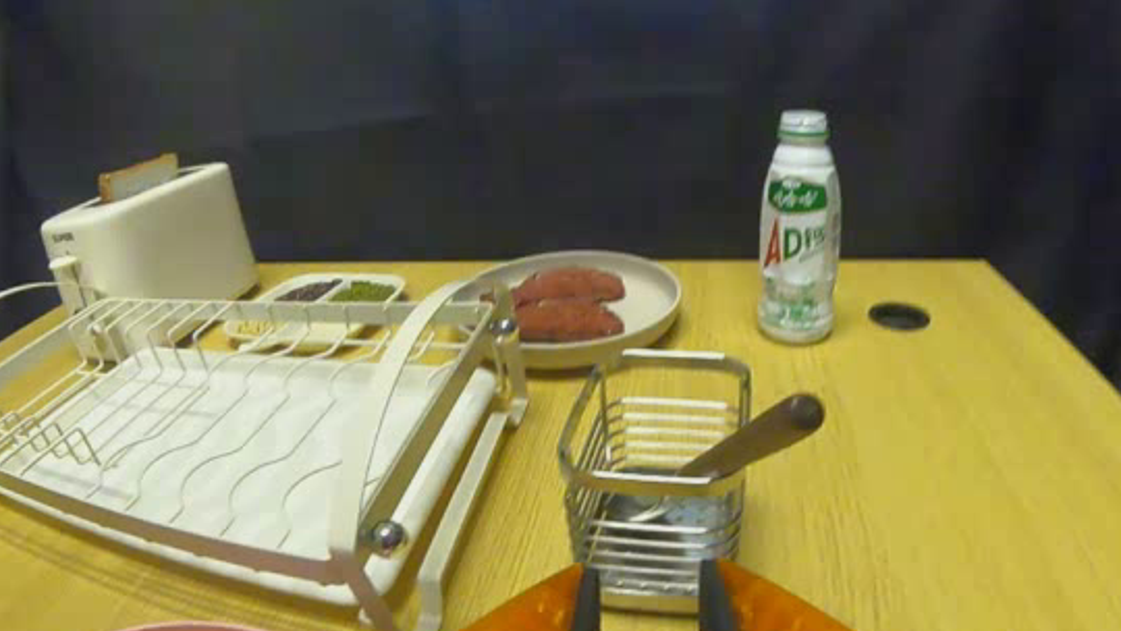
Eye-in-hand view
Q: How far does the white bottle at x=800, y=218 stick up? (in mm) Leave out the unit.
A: 192
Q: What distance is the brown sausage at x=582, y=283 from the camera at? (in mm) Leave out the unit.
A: 611
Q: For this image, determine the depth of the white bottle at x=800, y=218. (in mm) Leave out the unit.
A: 480
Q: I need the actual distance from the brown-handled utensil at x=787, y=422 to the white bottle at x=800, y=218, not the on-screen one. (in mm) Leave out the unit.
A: 332
